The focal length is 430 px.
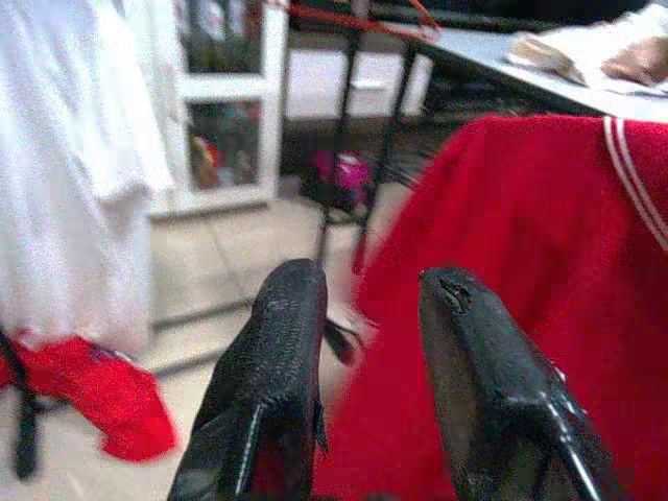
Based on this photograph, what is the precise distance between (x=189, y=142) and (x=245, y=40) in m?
0.32

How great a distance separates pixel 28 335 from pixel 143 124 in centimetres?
56.3

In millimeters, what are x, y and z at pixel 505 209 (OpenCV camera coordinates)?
(114, -29, 284)

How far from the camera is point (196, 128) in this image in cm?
117.9

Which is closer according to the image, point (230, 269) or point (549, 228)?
point (549, 228)

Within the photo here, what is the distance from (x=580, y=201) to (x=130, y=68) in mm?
498

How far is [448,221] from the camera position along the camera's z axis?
12.71 inches

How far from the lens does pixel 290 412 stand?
0.195 ft

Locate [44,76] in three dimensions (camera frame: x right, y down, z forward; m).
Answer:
(-0.378, -0.228, 0.539)

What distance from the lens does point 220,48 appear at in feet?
3.61

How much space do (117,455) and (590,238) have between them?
83.6 centimetres

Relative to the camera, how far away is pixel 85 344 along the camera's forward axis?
0.85m

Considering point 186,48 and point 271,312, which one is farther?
point 186,48

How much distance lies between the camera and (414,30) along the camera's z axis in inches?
34.57

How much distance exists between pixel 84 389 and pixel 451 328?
3.021ft

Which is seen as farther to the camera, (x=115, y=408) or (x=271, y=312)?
(x=115, y=408)

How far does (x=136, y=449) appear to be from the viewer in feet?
2.49

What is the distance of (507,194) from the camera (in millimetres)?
283

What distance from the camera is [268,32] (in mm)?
1104

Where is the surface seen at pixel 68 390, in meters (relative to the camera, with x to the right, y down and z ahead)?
(-0.519, 0.267, 0.809)

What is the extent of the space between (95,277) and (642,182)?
2.722ft

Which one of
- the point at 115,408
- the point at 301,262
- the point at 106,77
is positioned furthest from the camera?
the point at 115,408

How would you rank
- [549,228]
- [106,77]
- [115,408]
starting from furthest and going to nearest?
[115,408] > [106,77] > [549,228]
